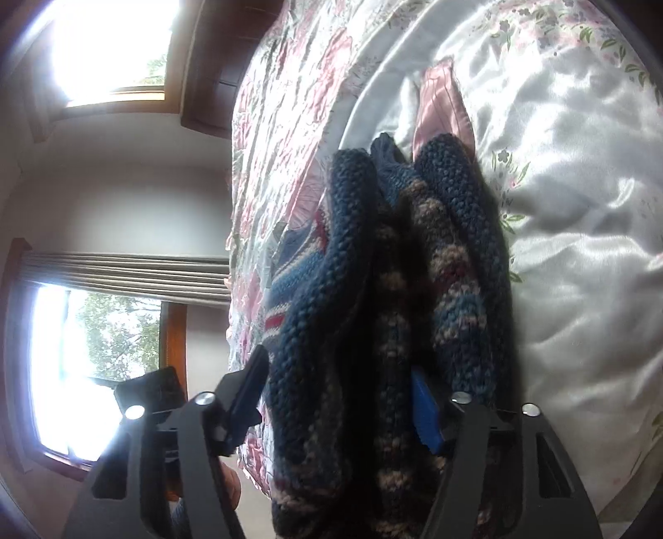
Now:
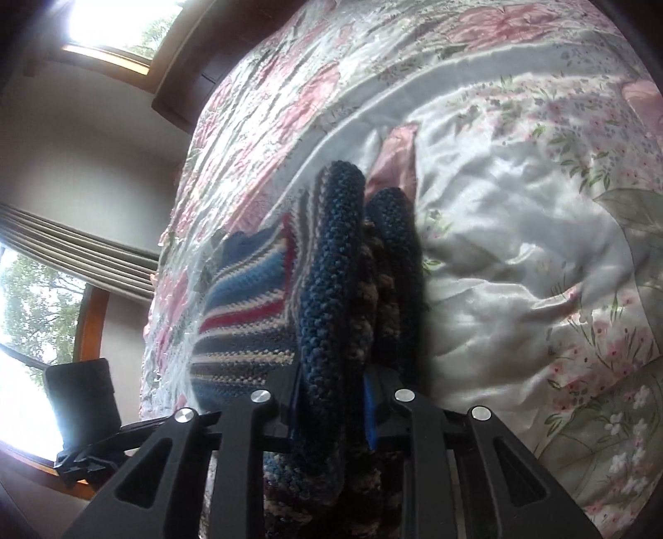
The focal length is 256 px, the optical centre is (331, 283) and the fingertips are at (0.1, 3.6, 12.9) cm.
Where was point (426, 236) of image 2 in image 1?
[499, 186]
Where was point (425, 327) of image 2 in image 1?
[519, 306]
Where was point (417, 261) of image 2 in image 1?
[493, 219]
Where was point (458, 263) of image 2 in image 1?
[547, 214]
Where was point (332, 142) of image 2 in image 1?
[365, 104]
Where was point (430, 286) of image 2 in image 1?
[516, 250]
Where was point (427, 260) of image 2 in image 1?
[506, 216]
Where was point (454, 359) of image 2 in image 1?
[558, 347]
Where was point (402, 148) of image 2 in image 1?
[442, 88]
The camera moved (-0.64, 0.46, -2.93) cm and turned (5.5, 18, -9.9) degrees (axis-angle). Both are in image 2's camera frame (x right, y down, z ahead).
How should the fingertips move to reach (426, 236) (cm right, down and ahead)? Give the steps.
In image 1: (499, 186)
Lens distortion: too large to triangulate
Estimated depth ~ 14.4 cm
Right of the camera ~ 5.7 cm
Down from the camera ~ -2.8 cm
Offset = (right, down, depth) - fingertips = (5.7, -2.8, 14.4) - (0.1, 3.6, 12.9) = (5.6, -6.4, 1.5) cm
Between the fingers? no
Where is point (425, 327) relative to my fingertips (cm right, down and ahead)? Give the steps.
In image 1: (519, 306)
Lens distortion: too large to triangulate
Estimated depth ~ 12.6 cm
Right of the camera ~ 4.9 cm
Down from the camera ~ 2.3 cm
Offset = (right, down, depth) - fingertips = (4.9, 2.3, 12.6) - (0.1, 3.6, 12.9) = (4.8, -1.3, -0.3) cm
Between the fingers? maybe
